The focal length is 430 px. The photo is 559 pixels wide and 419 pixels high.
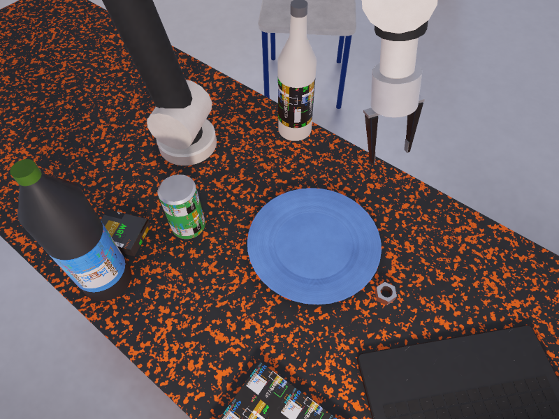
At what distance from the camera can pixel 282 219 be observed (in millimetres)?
852

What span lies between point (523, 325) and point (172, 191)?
63.2 cm

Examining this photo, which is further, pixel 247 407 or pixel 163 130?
pixel 163 130

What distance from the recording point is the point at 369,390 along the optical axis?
668 millimetres

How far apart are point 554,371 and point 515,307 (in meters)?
0.113

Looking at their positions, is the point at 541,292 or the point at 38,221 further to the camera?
the point at 541,292

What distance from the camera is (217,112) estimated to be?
1.031 metres

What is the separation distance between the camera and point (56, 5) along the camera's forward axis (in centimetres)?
129.2

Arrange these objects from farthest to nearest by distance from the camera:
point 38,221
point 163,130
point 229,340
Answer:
point 163,130
point 229,340
point 38,221

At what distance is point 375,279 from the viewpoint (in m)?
0.786

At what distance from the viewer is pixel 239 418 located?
639mm

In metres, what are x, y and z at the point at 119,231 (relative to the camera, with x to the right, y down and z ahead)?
(-0.300, 0.041, 0.814)

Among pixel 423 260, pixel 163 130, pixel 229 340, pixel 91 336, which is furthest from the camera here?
pixel 91 336

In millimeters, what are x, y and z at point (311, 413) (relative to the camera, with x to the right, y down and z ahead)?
(48, 301, 643)

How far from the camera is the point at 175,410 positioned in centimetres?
147.0

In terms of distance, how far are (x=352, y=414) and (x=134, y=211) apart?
1.796ft

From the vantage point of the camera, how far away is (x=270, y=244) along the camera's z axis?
82.0 centimetres

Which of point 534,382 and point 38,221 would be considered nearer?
point 38,221

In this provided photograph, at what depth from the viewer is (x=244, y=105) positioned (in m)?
1.044

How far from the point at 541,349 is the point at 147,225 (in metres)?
0.718

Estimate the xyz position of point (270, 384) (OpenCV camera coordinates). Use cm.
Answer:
(-1.3, 26.8, 66.6)

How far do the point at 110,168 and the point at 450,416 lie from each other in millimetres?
788

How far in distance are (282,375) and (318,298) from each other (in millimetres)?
140
